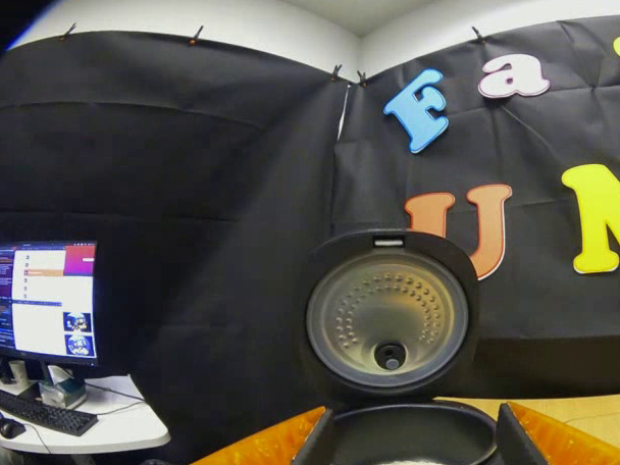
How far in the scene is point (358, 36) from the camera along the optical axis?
185.9 centimetres

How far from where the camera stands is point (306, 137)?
44.14 inches

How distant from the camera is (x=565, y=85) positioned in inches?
22.91

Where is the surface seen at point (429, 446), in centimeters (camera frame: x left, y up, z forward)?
(-12.7, -30.1, 29.9)

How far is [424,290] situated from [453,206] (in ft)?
1.809

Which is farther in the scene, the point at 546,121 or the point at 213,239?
the point at 213,239

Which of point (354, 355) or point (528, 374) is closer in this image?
point (354, 355)

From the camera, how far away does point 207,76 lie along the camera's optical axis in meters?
0.946

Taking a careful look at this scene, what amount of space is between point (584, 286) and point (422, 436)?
51.2cm

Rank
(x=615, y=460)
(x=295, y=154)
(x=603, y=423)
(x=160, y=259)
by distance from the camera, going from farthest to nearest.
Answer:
(x=295, y=154)
(x=160, y=259)
(x=603, y=423)
(x=615, y=460)

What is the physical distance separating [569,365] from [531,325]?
144 mm

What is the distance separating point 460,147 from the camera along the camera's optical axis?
0.817 m

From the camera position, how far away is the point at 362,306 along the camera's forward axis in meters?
0.347

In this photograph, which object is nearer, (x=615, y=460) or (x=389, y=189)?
(x=615, y=460)

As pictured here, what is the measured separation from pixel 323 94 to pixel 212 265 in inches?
32.71

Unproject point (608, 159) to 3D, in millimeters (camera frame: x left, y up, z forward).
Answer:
(-631, 224, 478)

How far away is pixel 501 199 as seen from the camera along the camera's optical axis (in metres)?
0.691

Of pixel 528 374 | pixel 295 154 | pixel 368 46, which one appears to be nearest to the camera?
pixel 528 374

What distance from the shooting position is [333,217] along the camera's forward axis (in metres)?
1.065

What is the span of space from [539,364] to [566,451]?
67.6 cm

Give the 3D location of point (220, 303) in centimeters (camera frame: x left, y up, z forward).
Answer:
(26.2, -21.2, 87.9)

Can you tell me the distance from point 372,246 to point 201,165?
2.482ft

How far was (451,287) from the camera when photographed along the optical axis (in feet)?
1.037
